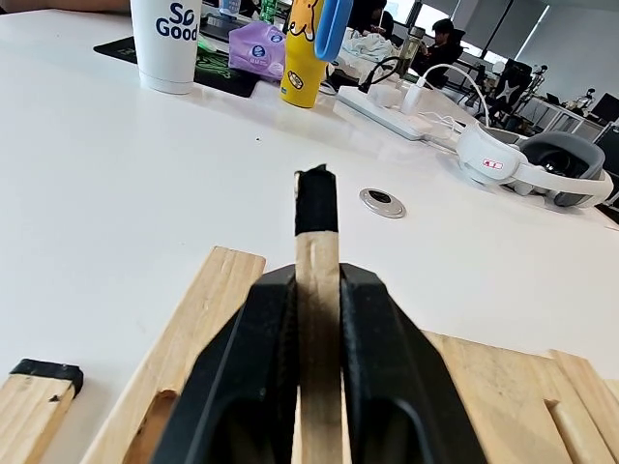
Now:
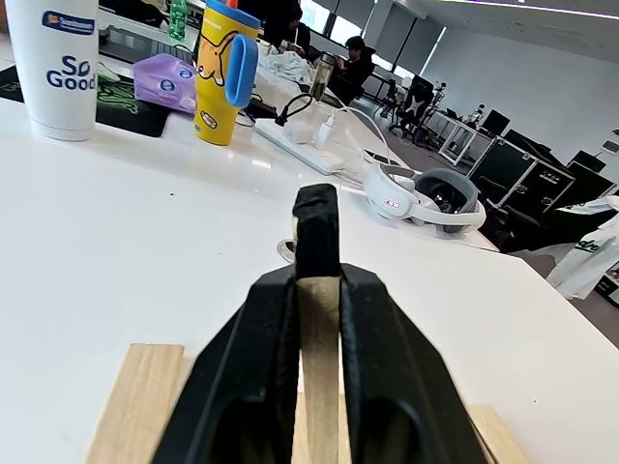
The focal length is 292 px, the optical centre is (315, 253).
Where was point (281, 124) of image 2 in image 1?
[365, 90]
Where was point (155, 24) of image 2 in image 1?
[247, 14]
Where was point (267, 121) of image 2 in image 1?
[351, 88]
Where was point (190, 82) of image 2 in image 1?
[279, 46]
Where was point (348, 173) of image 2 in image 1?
[437, 139]
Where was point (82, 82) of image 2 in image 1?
[186, 32]
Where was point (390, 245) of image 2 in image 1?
[489, 210]
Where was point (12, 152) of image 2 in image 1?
[123, 95]
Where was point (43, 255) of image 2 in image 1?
[144, 172]
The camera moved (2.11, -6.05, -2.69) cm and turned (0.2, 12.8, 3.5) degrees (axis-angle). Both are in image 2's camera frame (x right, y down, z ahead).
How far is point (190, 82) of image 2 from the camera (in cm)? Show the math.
Match in image 1: (279, 46)
Lens distortion: small
Corrected for the turn = (279, 46) rotated by (-0.2, -12.8, -3.5) degrees = (196, 40)
Shift in y = 40 − 82 = -42 px
Pixels from centre = 40 − 253 = -213 px
Depth = (focal length × move down − pixels from centre × move ahead) ÷ shift = (292 × (-6.05) − (-213) × (-2.69)) ÷ (-42) = (-1766.6 − 572.97) ÷ (-42) = -2339.57 ÷ (-42) = 55.7 cm
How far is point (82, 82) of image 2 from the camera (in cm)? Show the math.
Match in image 1: (186, 32)
Lens distortion: small
Corrected for the turn = (186, 32) rotated by (-0.2, -12.8, -3.5) degrees = (82, 13)
Shift in y = 13 − 82 = -69 px
Pixels from centre = 13 − 253 = -240 px
Depth = (focal length × move down − pixels from centre × move ahead) ÷ shift = (292 × (-6.05) − (-240) × (-2.69)) ÷ (-69) = (-1766.6 − 645.6) ÷ (-69) = -2412.2 ÷ (-69) = 35.0 cm
